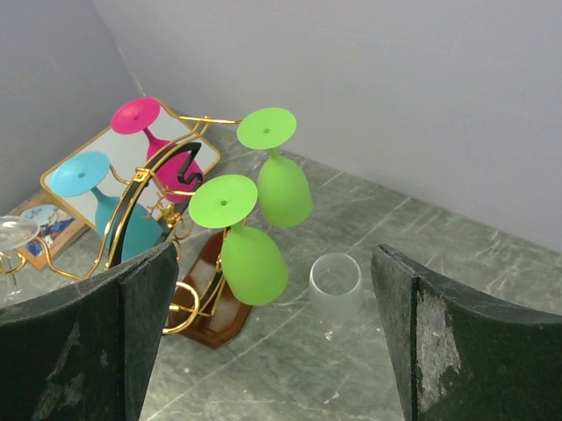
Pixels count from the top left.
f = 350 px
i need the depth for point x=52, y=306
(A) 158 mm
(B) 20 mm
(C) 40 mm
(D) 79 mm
(D) 79 mm
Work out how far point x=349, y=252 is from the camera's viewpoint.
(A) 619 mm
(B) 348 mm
(A) 619 mm
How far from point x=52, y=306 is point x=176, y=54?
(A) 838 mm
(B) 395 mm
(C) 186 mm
(A) 838 mm
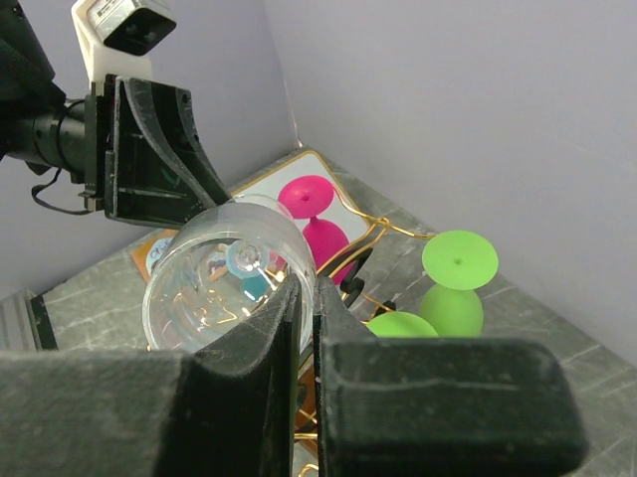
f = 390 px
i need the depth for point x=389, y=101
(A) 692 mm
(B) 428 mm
(A) 692 mm
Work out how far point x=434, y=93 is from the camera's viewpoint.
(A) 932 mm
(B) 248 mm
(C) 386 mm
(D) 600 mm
(D) 600 mm
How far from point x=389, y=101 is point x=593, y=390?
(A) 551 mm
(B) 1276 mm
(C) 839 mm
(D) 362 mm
(A) 551 mm
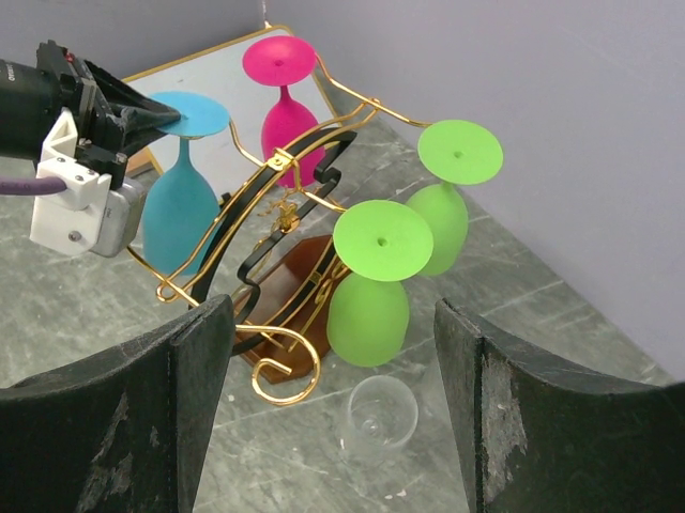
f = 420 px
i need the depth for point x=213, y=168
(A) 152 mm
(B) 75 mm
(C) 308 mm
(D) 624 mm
(D) 624 mm
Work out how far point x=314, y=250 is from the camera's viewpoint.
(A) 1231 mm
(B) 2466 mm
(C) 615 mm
(C) 615 mm
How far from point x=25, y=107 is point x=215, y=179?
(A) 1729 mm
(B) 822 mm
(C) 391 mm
(C) 391 mm
